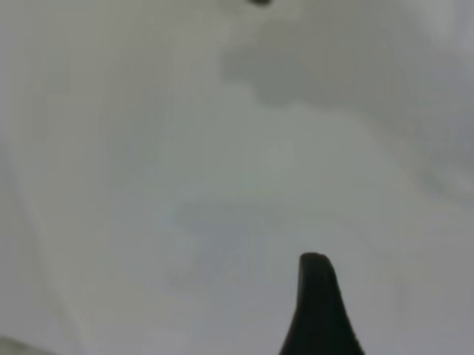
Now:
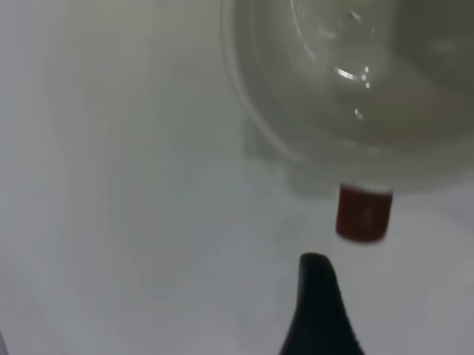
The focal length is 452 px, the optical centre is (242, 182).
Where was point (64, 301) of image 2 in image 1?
[2, 100]
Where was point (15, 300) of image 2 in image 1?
out of view
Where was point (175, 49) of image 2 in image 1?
out of view
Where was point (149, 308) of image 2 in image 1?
[80, 113]
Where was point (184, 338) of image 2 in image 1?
[106, 144]
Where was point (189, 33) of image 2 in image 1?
out of view
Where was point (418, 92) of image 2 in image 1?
out of view
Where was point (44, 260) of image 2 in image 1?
out of view
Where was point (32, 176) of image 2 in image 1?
out of view
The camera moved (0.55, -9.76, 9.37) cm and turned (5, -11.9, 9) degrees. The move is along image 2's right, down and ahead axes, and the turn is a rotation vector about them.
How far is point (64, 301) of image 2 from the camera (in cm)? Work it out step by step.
Match in image 1: (2, 100)
Lens distortion: small
Corrected for the turn = (2, 100) rotated by (-5, 11.9, -9) degrees = (107, 173)
Shift in y = 173 - 301 = -128 px
Pixels from centre = 173 - 182 = -9 px
Depth = (focal length * move down - pixels from centre * move ahead) / shift = (452 * (-9.76) - (-9) * 9.37) / (-128) = (-4411.52 - (-84.33)) / (-128) = -4327.19 / (-128) = 33.8 cm
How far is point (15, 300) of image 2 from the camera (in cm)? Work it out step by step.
Match in image 1: out of view, so can't triangulate
Depth ≈ 35.6 cm
